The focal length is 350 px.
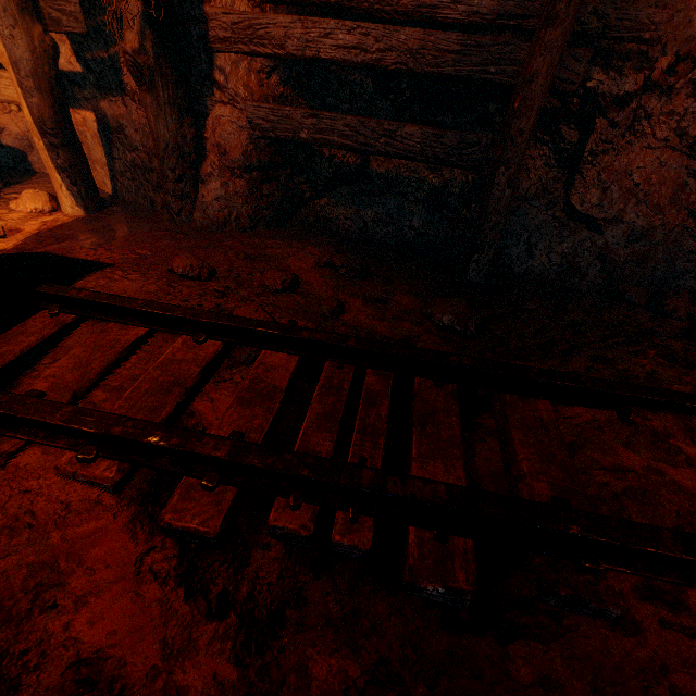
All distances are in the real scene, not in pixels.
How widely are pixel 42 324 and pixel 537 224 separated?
11.7 ft

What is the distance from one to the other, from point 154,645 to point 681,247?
452cm

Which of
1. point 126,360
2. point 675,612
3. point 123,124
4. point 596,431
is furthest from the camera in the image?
point 123,124

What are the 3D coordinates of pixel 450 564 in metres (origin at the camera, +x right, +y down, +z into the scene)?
(0.30, 0.64, 1.03)

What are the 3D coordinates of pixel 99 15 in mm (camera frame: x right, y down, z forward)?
(-2091, -2795, 2928)

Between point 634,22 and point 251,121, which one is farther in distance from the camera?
point 251,121

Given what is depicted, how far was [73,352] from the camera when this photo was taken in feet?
5.29

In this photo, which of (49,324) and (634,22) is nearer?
(49,324)

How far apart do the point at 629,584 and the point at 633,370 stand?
4.25 feet

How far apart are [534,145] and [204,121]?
273cm

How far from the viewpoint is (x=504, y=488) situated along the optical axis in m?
1.35

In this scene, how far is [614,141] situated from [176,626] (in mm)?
3867

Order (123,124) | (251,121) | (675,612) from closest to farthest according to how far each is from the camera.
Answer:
(675,612), (251,121), (123,124)

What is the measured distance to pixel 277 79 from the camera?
276 cm

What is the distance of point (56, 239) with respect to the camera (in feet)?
9.66

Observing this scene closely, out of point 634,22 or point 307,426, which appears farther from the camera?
point 634,22

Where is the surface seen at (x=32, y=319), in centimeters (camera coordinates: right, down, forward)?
(-162, -15, 179)

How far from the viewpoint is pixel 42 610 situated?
2.94 feet

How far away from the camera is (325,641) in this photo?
1.02m

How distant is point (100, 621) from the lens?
920mm

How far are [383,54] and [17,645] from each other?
3.37 metres

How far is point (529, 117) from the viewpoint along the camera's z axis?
2291mm

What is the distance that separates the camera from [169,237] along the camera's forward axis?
2900mm
